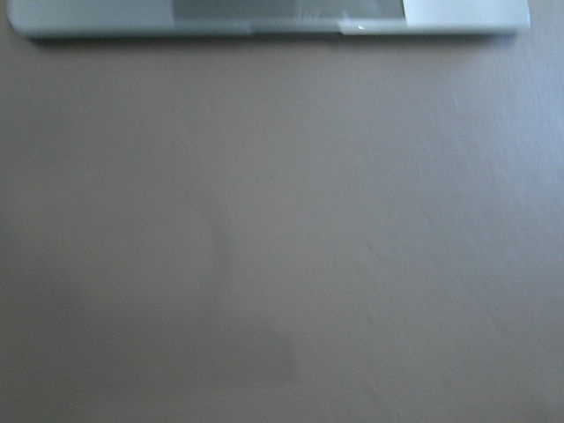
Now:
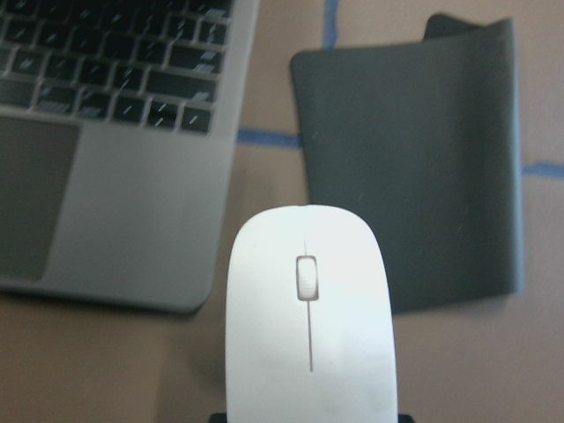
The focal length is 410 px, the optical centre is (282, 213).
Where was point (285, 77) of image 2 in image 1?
out of view
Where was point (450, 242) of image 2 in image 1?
out of view
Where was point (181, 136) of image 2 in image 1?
out of view
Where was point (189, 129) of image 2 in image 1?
out of view
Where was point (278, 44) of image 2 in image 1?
out of view
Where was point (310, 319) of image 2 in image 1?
out of view
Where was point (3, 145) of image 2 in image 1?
out of view
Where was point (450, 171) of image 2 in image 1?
out of view
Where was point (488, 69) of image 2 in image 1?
out of view
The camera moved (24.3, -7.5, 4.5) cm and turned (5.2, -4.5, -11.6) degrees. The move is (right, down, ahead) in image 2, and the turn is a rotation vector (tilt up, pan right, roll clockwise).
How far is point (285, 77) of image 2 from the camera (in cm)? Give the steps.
In image 1: out of view, so can't triangulate
Depth by eye ≈ 25.6 cm
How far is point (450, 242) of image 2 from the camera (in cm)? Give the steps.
In image 1: out of view, so can't triangulate
Depth by eye ≈ 24.0 cm
